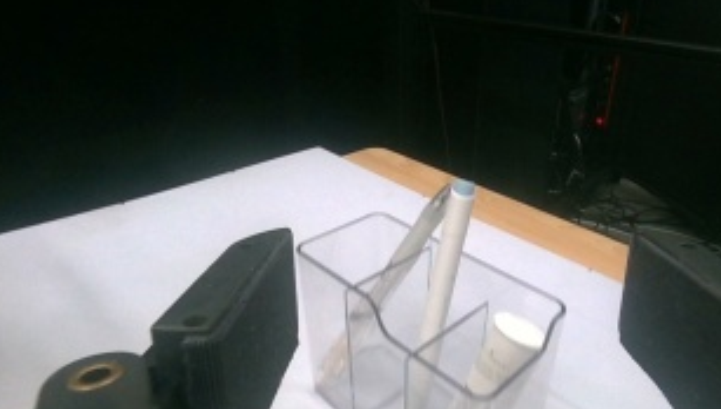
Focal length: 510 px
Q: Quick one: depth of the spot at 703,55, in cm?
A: 91.1 cm
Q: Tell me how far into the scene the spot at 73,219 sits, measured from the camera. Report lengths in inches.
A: 20.5 in
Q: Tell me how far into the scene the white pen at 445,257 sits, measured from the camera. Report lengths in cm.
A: 25.3 cm
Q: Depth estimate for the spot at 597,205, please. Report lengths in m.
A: 1.934 m
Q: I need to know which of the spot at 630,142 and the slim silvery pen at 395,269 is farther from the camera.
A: the spot at 630,142
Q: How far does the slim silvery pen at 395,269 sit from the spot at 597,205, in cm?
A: 190.2 cm
